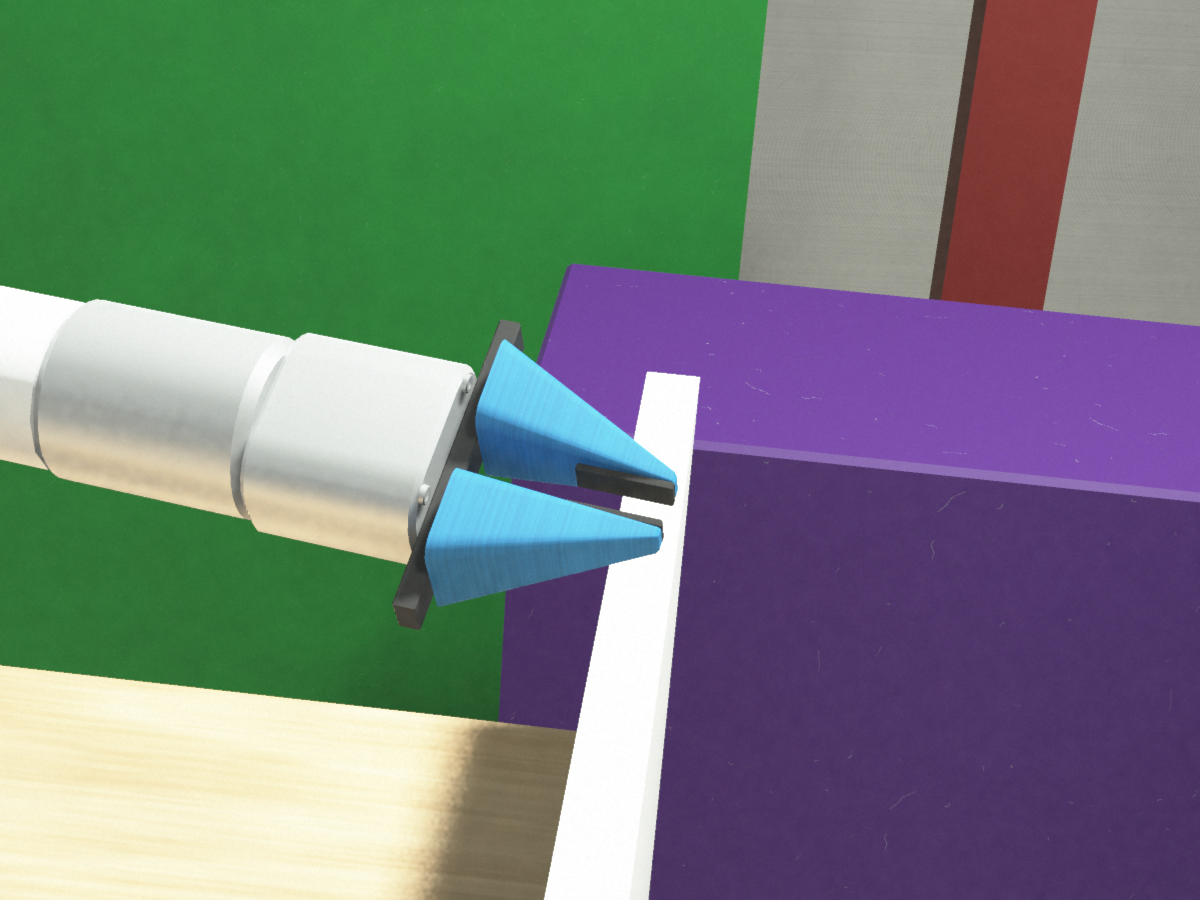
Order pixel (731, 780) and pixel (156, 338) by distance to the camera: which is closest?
pixel (156, 338)
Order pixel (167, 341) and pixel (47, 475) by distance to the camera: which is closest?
pixel (167, 341)
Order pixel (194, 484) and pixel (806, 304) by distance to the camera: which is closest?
pixel (194, 484)
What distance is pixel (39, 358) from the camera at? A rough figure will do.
0.52 m
